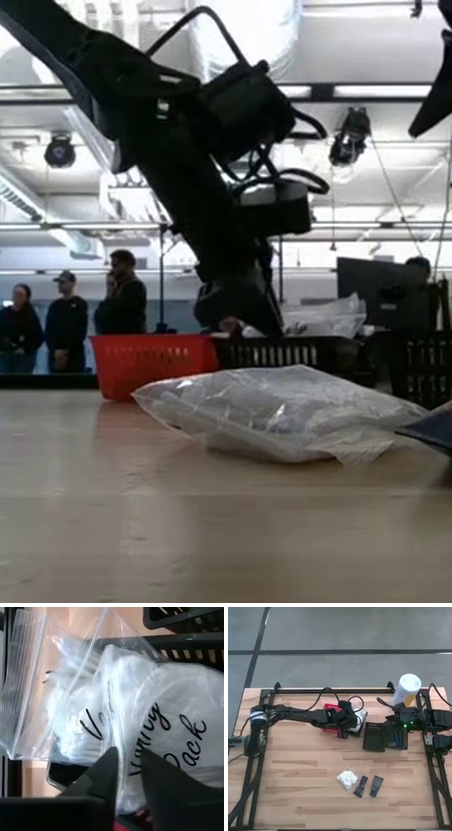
Give the distance from the end effector fingertips to the white crinkly pouches at [171, 725]. Measure in cm. Number only.
2.8
